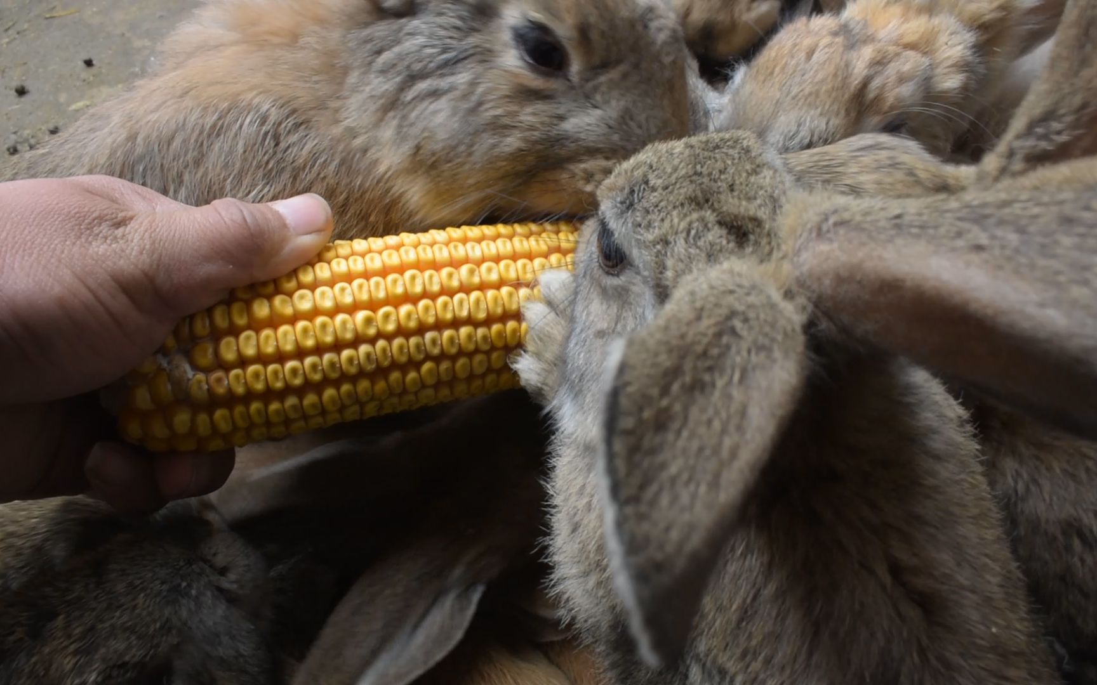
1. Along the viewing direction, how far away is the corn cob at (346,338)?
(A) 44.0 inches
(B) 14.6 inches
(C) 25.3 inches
(B)
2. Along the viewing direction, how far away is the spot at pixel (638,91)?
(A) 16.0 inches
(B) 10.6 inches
(A)
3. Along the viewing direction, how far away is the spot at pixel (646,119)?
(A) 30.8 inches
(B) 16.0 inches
(B)
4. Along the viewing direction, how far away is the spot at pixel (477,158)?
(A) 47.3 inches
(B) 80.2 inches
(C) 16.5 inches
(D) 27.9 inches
(C)
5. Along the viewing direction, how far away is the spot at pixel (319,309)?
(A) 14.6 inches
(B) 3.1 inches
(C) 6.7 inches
(A)
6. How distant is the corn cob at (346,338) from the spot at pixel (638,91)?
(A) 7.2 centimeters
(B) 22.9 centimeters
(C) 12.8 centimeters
(C)
